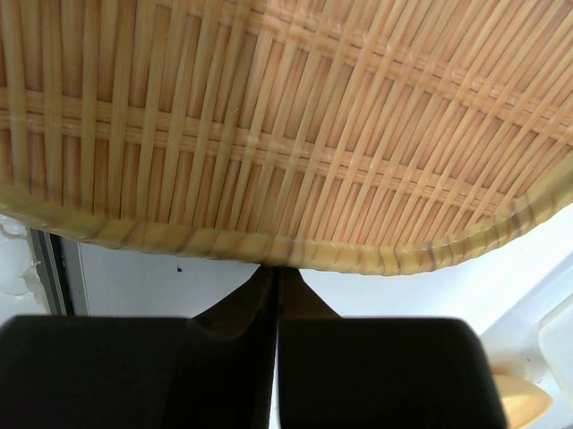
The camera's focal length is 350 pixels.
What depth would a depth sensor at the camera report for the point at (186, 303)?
15.8 cm

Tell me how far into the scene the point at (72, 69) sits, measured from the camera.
8.3 cm

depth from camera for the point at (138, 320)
3.4 cm

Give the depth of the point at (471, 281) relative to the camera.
19.4 cm

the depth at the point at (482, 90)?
10.6 cm

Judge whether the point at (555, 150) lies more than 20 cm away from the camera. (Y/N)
N

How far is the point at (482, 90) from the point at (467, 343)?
9.7 cm

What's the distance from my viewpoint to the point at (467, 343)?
3.3 cm

